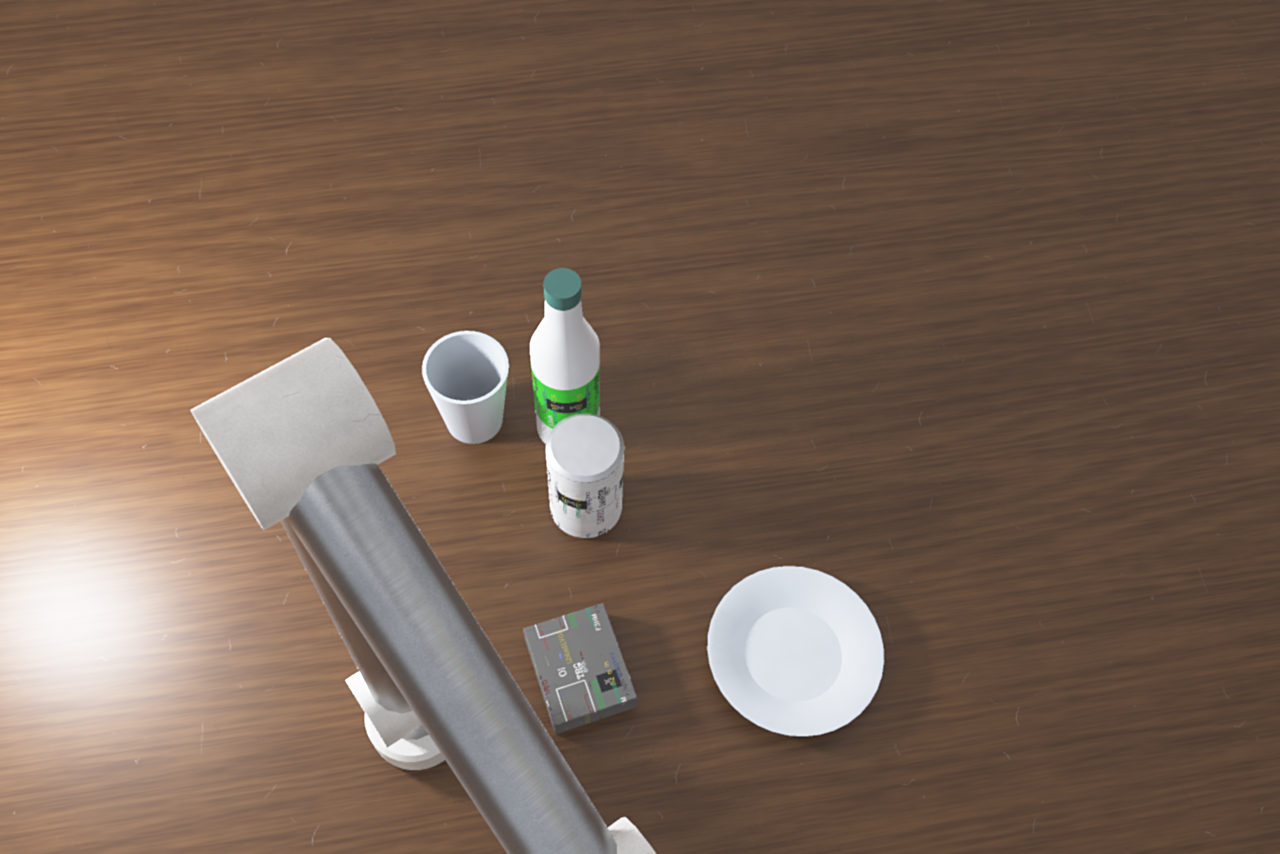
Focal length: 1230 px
<question>please estimate depth for the bottle near 564,355
(in cm) Digits only.</question>
<answer>103.2</answer>
<question>Find the distance between the box near 580,668 and the camera. (in cm) Digits only.</question>
<answer>103.6</answer>
<question>Compute the depth of the can near 585,474 in camera coordinates. (in cm) Digits only.</question>
<answer>102.0</answer>
<question>How far off is the spot at 565,518 from whoever took this picture? (in cm) Digits only.</question>
<answer>109.5</answer>
<question>Which has more distance from the camera: the spot at 955,136 or the spot at 854,613?</question>
<answer>spot at 955,136</answer>
<question>Camera-to-plate near 795,651 range? (in cm) Digits only.</question>
<answer>107.4</answer>
<question>Depth to the spot at 782,709, please. (in cm) Digits only.</question>
<answer>104.3</answer>
